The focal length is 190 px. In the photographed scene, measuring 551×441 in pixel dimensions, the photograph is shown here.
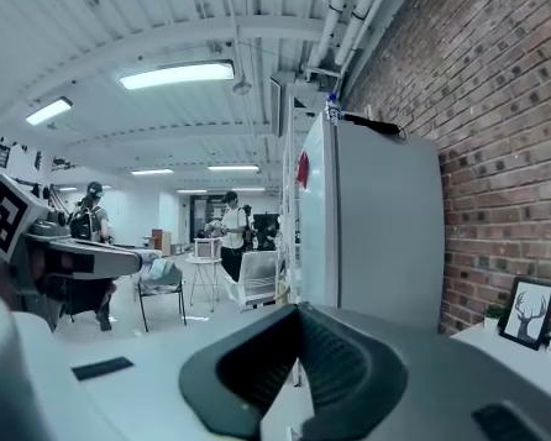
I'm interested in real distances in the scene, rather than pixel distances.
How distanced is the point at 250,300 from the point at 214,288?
172.4 cm

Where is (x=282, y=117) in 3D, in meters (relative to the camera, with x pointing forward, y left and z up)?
(2.407, -0.073, 1.426)

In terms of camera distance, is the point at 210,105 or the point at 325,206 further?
the point at 210,105

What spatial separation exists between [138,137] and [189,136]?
110.7cm

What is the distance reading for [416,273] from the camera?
1.923 ft

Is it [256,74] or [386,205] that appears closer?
[386,205]

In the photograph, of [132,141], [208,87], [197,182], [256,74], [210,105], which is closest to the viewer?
[256,74]

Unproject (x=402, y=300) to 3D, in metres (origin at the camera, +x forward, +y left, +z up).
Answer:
(0.580, -0.465, -0.307)

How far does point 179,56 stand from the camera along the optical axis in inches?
61.47

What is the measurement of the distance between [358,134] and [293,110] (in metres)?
0.713

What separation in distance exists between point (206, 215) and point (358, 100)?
4020mm

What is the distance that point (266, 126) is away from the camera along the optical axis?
308.6 centimetres

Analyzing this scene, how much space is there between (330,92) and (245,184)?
2.988 meters

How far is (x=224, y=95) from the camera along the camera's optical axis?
2.340 meters

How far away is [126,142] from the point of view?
10.244 feet

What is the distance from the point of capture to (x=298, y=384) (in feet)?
3.472

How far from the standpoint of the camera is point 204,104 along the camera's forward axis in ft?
8.281

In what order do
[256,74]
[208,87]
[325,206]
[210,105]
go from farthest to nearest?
[210,105]
[208,87]
[256,74]
[325,206]

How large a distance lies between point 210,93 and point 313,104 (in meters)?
1.450

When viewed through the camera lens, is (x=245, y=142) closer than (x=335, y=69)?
No

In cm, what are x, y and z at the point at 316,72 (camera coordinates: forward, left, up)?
(142.8, -35.4, 137.7)

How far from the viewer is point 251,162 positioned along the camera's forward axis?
4458 millimetres

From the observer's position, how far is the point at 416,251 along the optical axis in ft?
1.931
